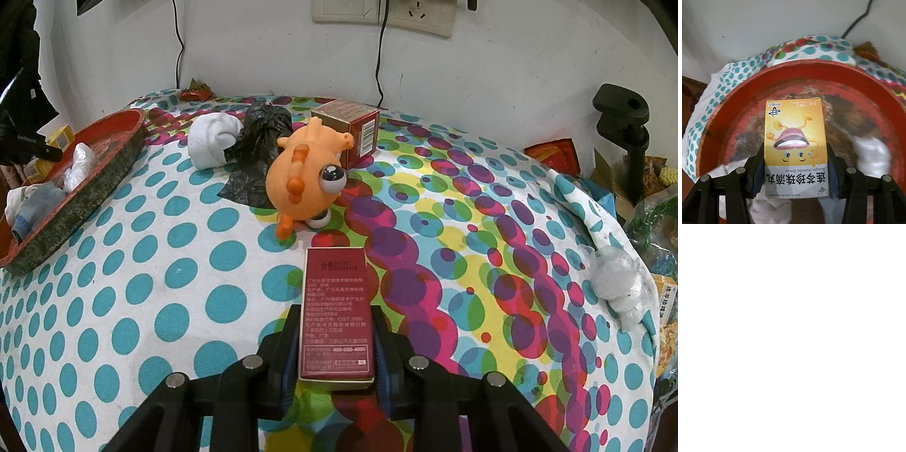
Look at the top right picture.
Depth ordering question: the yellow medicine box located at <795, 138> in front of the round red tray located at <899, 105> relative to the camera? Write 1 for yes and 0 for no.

1

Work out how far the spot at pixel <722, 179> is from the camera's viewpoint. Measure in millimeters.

67 millimeters

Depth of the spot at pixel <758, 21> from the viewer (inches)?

11.6 inches

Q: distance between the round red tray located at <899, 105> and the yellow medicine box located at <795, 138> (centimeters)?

17.1 centimeters

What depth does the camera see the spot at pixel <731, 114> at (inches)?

7.3 inches

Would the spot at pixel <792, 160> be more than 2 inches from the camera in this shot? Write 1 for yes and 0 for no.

1

